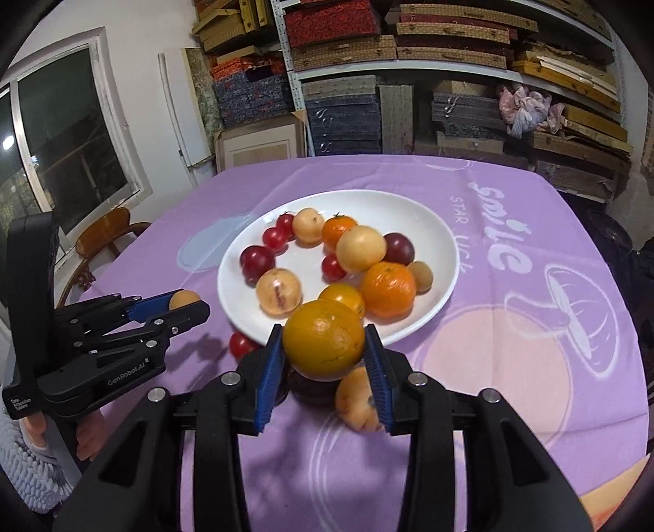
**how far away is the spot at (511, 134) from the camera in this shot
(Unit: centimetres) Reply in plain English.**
In camera coordinates, the spot at (511, 134) has a depth of 77.7 cm.

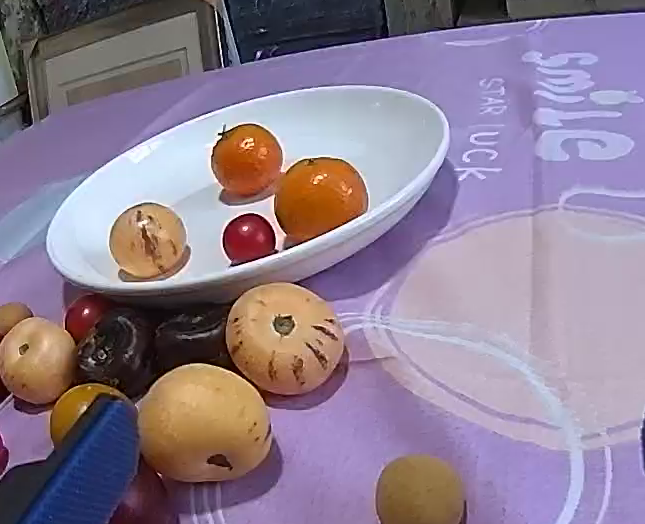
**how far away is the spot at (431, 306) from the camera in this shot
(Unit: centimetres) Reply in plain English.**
In camera coordinates, the spot at (431, 306) has a depth of 27.5 cm.

